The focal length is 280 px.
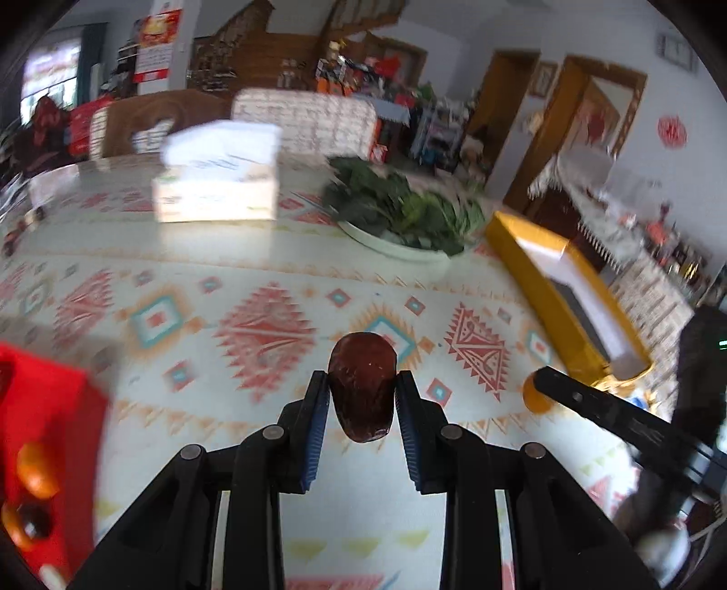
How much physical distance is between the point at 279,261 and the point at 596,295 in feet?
1.747

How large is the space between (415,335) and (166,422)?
19.9 cm

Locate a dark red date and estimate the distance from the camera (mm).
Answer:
(362, 386), 109 mm

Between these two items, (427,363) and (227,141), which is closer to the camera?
(427,363)

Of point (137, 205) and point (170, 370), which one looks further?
point (137, 205)

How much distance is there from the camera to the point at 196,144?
22.8 centimetres

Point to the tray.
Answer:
(50, 409)

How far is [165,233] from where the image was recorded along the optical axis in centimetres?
24.3

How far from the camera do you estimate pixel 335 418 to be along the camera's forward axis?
0.544ft

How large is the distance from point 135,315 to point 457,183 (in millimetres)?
3444

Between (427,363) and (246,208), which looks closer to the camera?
(427,363)

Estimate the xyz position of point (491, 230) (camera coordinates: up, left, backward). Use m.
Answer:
(0.122, -0.208, -0.405)

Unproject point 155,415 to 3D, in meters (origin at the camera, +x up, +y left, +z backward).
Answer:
(-0.068, 0.129, -0.128)

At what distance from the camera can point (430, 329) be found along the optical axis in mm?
241

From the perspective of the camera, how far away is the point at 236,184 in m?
0.249

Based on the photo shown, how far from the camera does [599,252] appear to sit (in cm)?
101.3

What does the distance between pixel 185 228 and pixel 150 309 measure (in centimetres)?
12.0

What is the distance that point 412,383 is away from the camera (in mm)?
108

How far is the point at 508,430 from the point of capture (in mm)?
184
